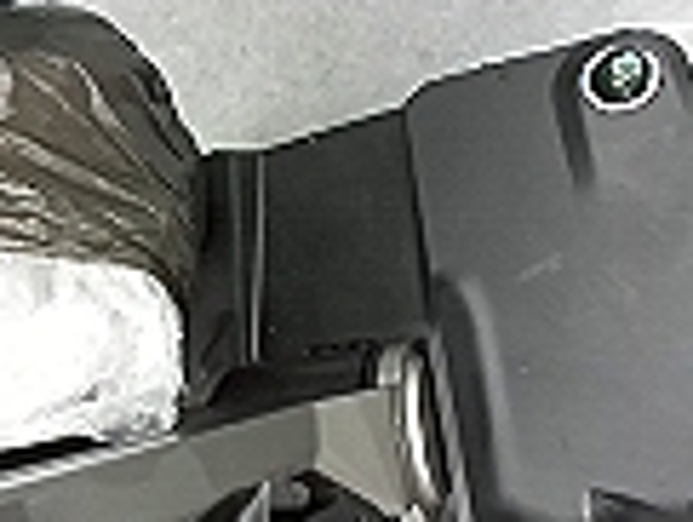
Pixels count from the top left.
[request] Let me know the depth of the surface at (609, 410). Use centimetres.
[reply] approximately 40.0 cm
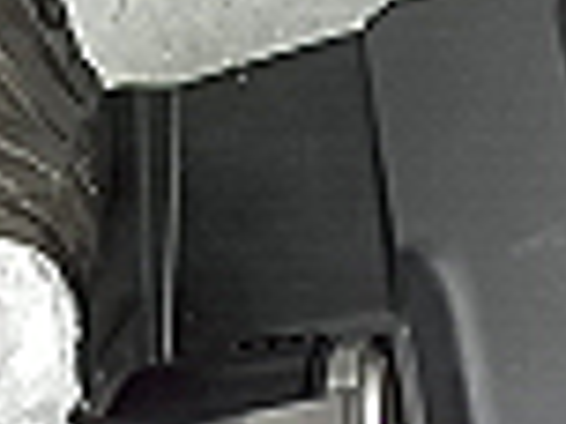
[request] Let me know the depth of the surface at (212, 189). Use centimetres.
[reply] approximately 58.4 cm
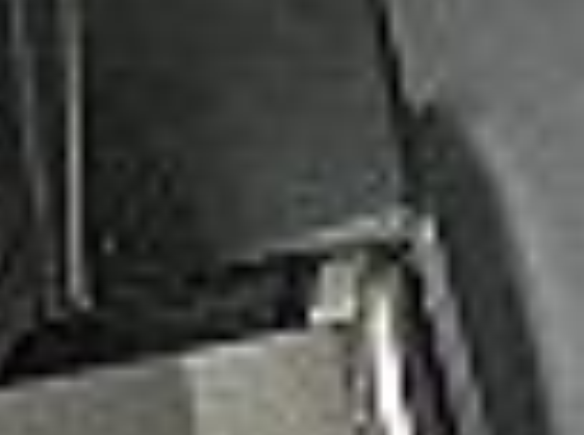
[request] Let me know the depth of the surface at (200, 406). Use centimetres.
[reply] approximately 25.9 cm
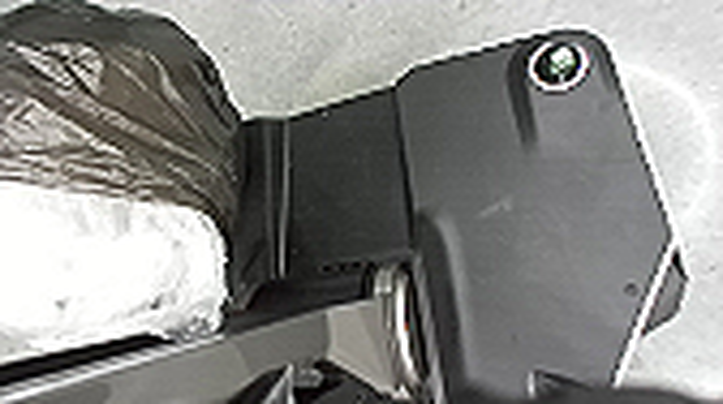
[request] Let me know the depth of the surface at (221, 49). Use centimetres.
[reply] approximately 91.1 cm
